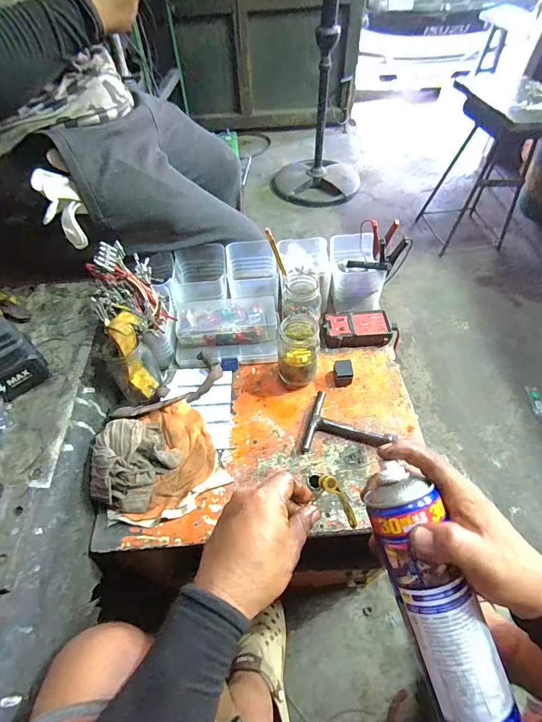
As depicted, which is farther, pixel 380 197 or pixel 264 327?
pixel 380 197

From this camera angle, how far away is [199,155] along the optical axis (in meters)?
0.821

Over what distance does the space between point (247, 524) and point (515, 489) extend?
887 millimetres

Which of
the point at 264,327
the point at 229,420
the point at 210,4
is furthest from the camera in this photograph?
the point at 210,4

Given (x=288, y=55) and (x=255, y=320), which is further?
(x=288, y=55)

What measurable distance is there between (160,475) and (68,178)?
1.416ft

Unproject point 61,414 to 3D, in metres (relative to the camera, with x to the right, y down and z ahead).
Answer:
(-0.270, 0.069, 0.485)

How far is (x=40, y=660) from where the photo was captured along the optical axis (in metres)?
0.361

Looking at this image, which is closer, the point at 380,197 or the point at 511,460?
the point at 511,460

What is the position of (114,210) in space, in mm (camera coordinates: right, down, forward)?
(-239, -228, 572)

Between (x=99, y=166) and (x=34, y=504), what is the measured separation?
1.505 feet

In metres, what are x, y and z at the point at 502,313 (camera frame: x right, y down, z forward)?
(0.828, -0.170, 1.344)

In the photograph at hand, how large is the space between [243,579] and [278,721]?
0.540 m

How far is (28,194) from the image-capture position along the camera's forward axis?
1.834 ft

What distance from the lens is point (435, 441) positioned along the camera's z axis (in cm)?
100.5

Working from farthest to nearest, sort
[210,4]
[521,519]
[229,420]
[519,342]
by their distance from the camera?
1. [210,4]
2. [519,342]
3. [521,519]
4. [229,420]

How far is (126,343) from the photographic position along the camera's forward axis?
487 mm

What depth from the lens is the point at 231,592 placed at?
1.012 feet

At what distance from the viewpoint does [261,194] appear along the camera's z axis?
72.12 inches

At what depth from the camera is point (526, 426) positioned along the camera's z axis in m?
1.049

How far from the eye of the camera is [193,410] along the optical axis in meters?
0.558

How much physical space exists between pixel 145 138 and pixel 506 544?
74.5cm

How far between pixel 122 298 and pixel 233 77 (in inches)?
80.32
